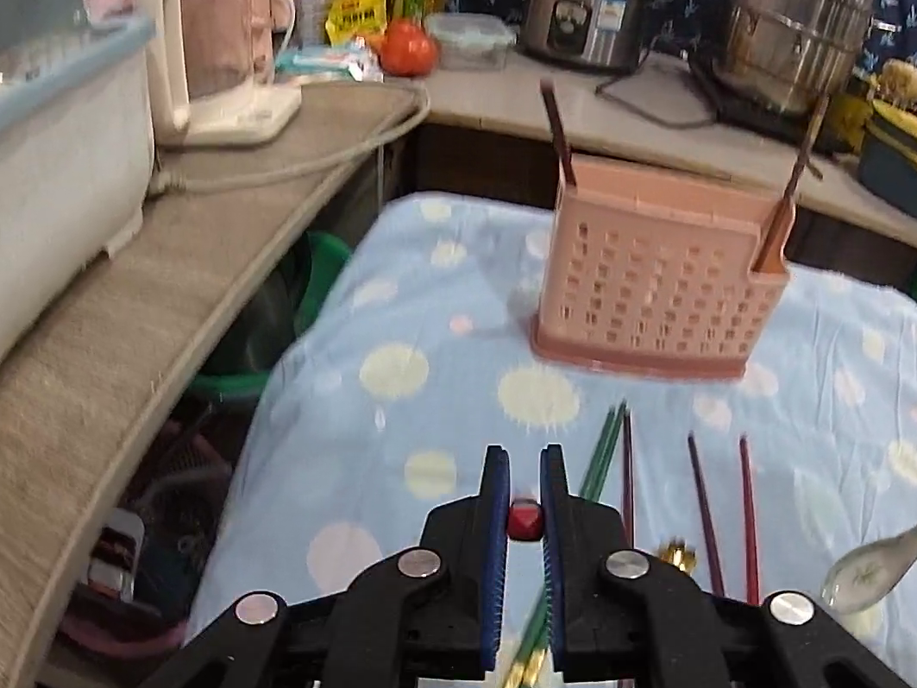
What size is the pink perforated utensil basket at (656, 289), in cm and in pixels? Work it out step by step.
Real size ≈ 15.8 cm
Edge pixels: (647, 375), (686, 176)
Size in the image = sqrt((686 - 647)^2 + (375 - 176)^2) = 203 px
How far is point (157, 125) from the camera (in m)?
0.411
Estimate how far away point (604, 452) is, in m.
0.355
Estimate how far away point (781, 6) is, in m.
0.690
